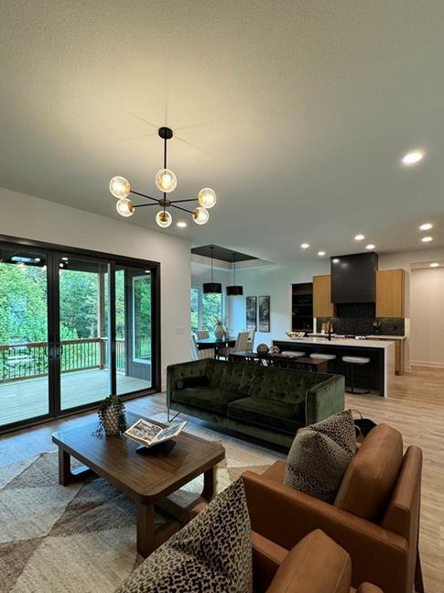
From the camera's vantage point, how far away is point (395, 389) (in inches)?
213

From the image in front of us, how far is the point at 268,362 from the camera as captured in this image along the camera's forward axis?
17.4ft

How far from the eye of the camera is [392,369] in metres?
5.28

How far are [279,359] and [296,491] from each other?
3703 mm

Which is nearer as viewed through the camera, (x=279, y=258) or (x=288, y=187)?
(x=288, y=187)

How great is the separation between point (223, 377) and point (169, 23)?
3.40 metres

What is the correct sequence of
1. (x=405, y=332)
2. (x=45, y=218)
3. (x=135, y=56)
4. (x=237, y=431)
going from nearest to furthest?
(x=135, y=56)
(x=237, y=431)
(x=45, y=218)
(x=405, y=332)

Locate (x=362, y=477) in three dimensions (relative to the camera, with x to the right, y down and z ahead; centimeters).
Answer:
(58, 75, 116)

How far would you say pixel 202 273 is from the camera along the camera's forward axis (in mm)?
9861

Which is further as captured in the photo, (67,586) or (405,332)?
(405,332)

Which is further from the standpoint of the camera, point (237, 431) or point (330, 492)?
point (237, 431)

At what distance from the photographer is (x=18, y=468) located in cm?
267

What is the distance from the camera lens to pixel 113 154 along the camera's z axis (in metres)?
2.89

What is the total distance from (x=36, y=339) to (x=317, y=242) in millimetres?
5206

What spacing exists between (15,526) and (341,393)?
118 inches

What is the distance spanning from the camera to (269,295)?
31.4 feet

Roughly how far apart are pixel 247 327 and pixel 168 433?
789 cm

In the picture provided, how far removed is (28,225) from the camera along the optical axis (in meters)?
3.89

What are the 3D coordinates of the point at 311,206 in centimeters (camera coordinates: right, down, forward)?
(124, -122, 421)

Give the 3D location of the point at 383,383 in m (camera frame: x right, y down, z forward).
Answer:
(2.73, 1.49, 4.92)

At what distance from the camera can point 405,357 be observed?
6844mm

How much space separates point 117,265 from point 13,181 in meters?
1.73

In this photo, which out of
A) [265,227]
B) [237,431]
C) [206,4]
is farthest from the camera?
[265,227]
